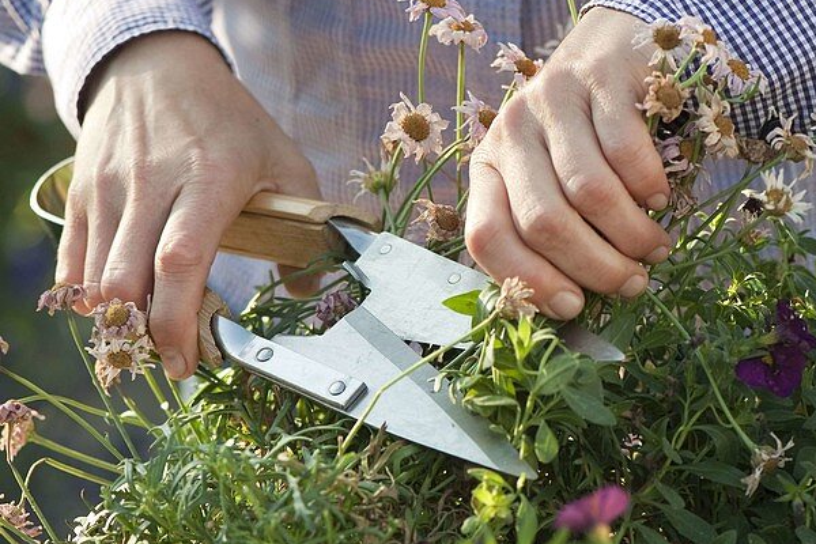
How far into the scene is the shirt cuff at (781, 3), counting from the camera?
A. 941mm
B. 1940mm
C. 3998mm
A. 941mm
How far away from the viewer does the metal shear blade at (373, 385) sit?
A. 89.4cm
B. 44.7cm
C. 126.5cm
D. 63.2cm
A. 89.4cm
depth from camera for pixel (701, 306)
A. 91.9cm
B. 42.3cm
A. 91.9cm
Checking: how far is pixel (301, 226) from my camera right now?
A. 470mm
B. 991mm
B. 991mm
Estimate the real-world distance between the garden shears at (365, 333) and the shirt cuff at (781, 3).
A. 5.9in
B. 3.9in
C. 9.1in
C. 9.1in
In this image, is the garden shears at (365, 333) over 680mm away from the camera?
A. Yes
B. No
A. Yes
